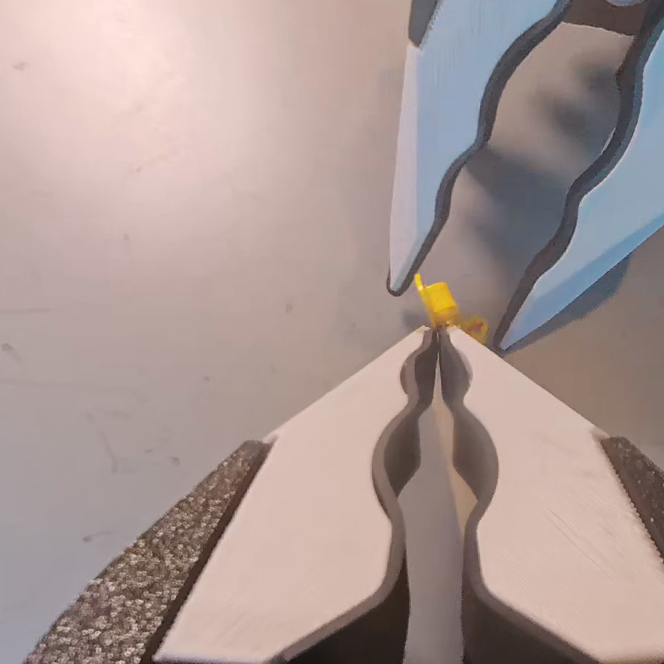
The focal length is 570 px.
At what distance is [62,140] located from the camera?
0.211m

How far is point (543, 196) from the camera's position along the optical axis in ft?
0.640

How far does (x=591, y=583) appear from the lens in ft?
0.209

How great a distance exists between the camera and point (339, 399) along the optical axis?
0.108 metres

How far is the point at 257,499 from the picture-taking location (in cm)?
8.7

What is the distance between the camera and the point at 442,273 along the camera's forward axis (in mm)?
186

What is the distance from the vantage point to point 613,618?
0.059 meters

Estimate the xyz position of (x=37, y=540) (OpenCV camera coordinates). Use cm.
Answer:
(-7.2, 5.6, 16.2)

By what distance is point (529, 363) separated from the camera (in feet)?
0.563

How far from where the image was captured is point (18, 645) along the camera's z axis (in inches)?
5.98
